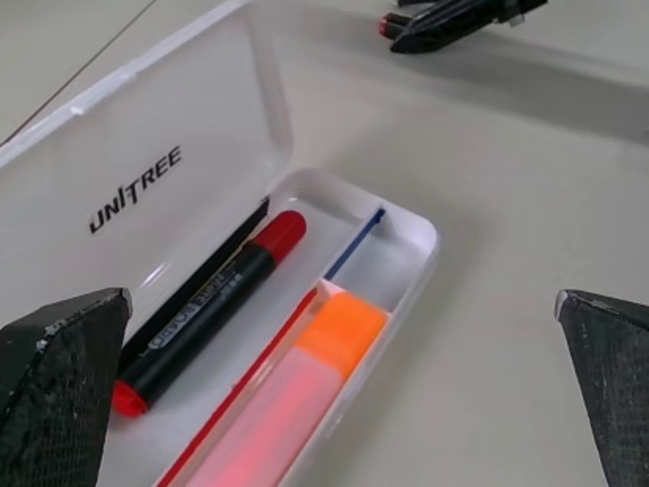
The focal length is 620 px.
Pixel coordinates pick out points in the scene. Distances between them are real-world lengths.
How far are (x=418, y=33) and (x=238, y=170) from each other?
19.1 centimetres

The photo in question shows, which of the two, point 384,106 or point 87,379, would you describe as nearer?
point 87,379

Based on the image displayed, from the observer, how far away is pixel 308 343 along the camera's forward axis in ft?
0.838

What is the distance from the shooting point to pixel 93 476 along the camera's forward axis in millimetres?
82

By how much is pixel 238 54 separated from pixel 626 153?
251mm

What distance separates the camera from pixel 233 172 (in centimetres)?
29.1

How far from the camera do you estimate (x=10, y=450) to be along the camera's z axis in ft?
0.199

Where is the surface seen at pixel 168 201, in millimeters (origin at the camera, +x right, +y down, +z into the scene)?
(-65, -17, 257)

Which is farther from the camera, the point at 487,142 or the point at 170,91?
the point at 487,142

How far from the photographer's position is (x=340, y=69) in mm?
414

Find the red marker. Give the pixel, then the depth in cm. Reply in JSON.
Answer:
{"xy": [212, 303], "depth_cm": 25.9}

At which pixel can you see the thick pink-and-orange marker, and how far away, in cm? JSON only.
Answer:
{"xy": [282, 431], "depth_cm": 23.2}

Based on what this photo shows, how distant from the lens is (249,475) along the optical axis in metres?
0.220

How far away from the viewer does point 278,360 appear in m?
0.255

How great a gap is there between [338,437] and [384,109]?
217 mm

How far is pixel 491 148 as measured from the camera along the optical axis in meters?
0.377

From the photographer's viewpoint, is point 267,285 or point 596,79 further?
point 596,79

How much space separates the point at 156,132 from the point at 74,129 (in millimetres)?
40

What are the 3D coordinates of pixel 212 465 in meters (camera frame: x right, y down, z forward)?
(-0.040, 0.081, 0.221)
